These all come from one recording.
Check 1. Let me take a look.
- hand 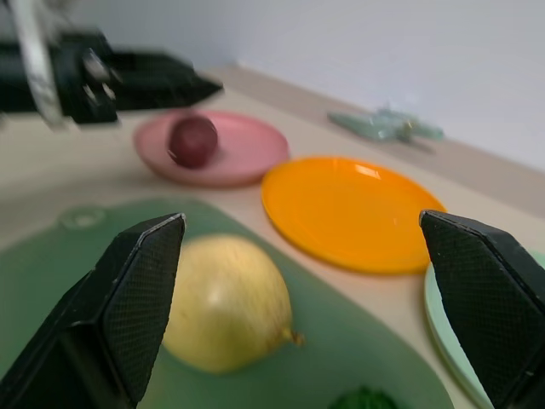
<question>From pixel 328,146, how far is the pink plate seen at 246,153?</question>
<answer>Around 143 millimetres</answer>
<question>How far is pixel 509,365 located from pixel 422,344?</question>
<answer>Around 189 millimetres</answer>
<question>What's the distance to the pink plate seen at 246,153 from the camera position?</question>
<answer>Around 434 millimetres</answer>
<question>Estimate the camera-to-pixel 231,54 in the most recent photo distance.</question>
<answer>Around 900 millimetres</answer>
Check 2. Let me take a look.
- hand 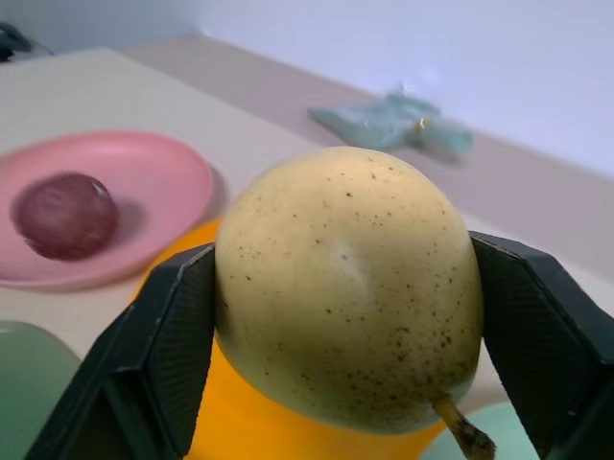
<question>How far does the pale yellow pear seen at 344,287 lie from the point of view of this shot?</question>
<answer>Around 73 millimetres</answer>
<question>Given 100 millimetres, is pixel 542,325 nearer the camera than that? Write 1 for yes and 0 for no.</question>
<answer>1</answer>
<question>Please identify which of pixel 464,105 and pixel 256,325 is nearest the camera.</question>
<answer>Pixel 256,325</answer>
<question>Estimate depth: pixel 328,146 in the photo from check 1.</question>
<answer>Around 511 millimetres</answer>
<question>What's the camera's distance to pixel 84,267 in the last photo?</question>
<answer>Around 254 millimetres</answer>
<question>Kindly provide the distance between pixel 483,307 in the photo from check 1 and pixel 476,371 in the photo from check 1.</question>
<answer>Around 15 millimetres</answer>
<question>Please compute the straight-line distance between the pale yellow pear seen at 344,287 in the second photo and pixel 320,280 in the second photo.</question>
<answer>Around 5 millimetres</answer>
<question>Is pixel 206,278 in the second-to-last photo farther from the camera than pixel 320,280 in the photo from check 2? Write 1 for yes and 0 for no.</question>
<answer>1</answer>
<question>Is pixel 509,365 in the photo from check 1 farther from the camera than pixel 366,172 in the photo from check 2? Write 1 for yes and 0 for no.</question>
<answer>0</answer>
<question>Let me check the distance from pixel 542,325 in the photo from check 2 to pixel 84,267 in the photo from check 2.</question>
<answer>Around 268 millimetres</answer>
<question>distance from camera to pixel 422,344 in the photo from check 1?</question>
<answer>Around 230 millimetres</answer>
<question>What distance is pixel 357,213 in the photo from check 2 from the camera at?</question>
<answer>Around 78 millimetres</answer>
